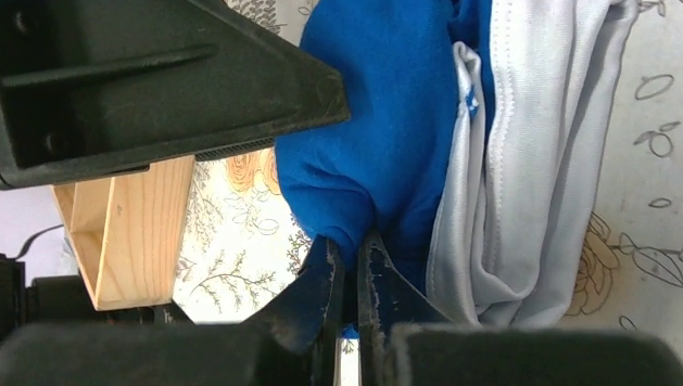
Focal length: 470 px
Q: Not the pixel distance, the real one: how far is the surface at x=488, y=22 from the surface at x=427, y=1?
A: 1.8 centimetres
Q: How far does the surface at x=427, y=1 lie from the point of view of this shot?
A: 12.8 centimetres
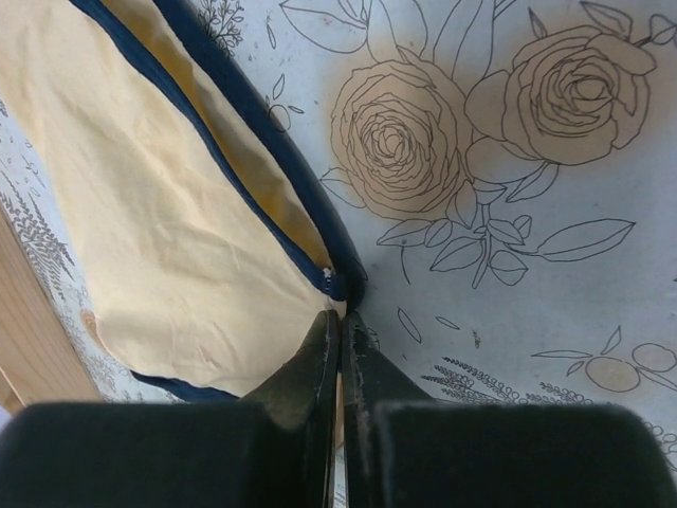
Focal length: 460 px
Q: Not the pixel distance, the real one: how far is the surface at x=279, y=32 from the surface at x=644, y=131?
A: 8.7 centimetres
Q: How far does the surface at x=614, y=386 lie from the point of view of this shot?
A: 11.1 centimetres
